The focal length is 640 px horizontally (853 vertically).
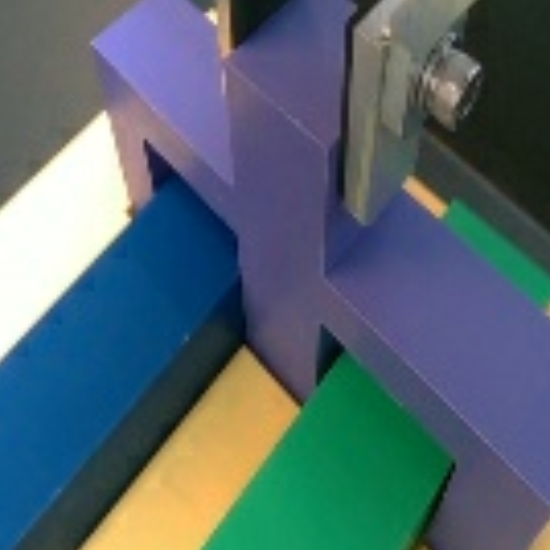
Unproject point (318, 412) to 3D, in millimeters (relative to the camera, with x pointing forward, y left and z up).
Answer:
(173, -12, -28)

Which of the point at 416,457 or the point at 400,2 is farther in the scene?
the point at 416,457

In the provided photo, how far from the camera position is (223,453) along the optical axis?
0.197m

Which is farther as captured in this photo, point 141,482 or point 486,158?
point 486,158

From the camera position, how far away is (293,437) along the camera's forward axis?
0.561ft

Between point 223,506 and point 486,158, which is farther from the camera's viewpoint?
point 486,158

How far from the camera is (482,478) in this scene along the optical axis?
15.4cm

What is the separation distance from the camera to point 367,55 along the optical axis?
11.6cm

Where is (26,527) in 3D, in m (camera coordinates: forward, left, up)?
(0.164, 0.063, -0.048)

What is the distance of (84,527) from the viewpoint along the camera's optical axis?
0.186m

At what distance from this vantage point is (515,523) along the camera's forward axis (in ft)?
0.501

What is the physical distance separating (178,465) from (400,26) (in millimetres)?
124

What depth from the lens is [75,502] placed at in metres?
0.176

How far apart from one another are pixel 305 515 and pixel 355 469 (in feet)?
0.051

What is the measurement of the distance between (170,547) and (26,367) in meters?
0.056

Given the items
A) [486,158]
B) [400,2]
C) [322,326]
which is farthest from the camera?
[486,158]

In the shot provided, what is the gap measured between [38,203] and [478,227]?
158 millimetres

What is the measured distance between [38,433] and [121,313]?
0.109ft

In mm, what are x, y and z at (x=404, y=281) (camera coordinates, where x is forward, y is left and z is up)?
(162, -33, -1)

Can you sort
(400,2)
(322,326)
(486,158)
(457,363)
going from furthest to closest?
(486,158)
(322,326)
(457,363)
(400,2)

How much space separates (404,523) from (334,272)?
5.0cm

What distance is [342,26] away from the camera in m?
0.150

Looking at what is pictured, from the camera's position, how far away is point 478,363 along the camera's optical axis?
0.500 feet
